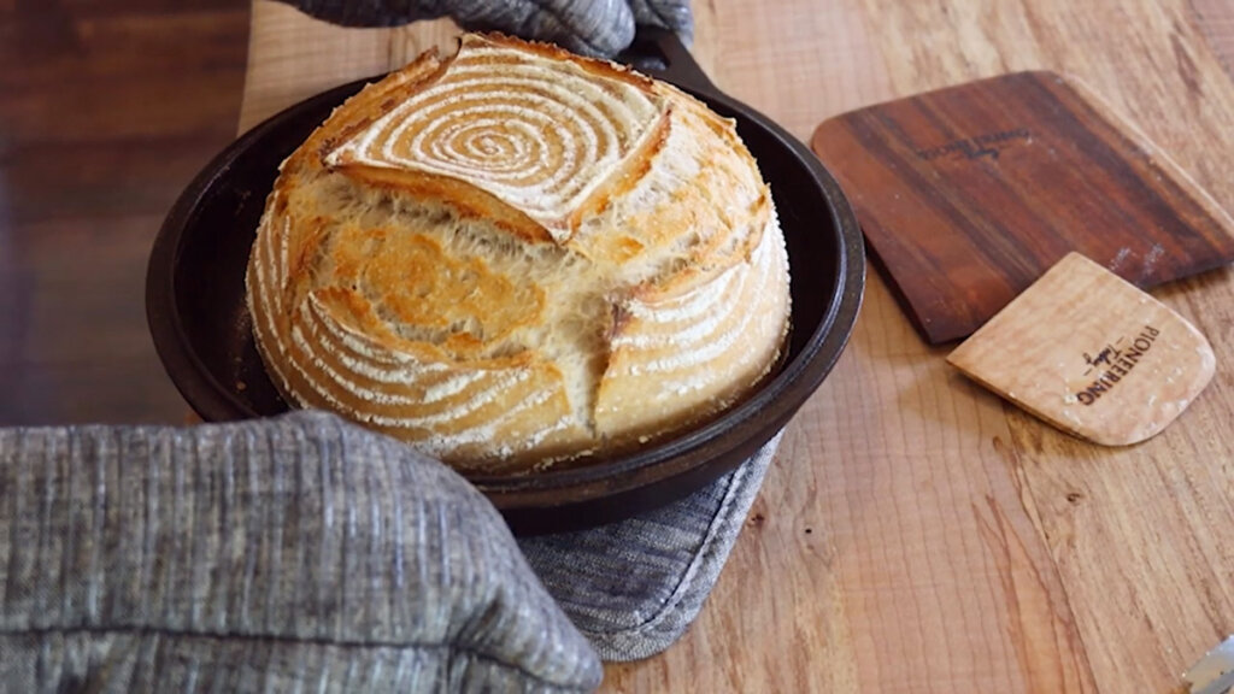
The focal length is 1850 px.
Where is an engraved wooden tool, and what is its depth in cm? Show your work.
Position in the image: (1091, 354)
Endpoints: (973, 335), (1210, 377)
Apparent size = √((1210 − 973)² + (377 − 335)²) = 241 px
Real size ≈ 10.0 cm
Depth = focal length × real size ÷ apparent size = 1850 × 10.0 ÷ 241 = 76.8 cm
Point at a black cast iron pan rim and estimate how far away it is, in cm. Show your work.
Position in the image: (600, 474)
Endpoints: (146, 300), (846, 340)
Apparent size = √((846 − 146)² + (340 − 300)²) = 701 px
Real size ≈ 25.1 cm
Depth = focal length × real size ÷ apparent size = 1850 × 25.1 ÷ 701 = 66.2 cm
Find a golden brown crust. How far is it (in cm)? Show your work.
Position in the image: (517, 260)
Endpoints: (251, 260), (783, 257)
Apparent size = √((783 − 251)² + (260 − 257)²) = 532 px
Real size ≈ 19.0 cm
Depth = focal length × real size ÷ apparent size = 1850 × 19.0 ÷ 532 = 66.1 cm
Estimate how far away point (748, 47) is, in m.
0.964
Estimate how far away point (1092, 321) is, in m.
0.784
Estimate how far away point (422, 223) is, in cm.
66.1
